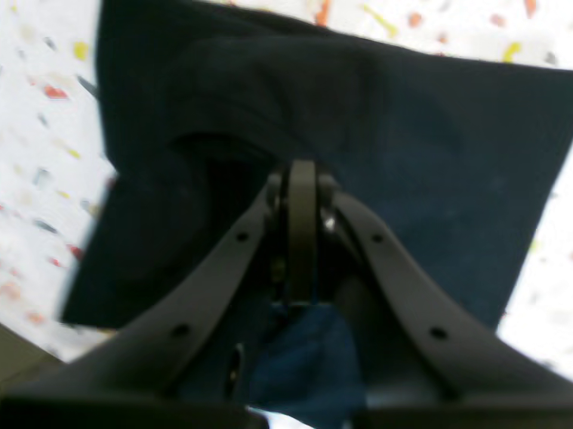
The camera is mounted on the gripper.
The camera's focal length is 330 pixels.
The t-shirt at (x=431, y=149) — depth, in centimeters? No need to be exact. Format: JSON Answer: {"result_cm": 18}
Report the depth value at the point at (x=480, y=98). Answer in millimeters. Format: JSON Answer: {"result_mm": 173}
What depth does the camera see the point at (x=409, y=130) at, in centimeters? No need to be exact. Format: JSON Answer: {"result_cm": 18}
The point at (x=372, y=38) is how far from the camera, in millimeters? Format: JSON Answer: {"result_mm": 192}
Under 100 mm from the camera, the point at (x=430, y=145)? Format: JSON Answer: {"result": false}
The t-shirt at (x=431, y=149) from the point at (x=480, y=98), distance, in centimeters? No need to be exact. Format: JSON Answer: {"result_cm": 4}
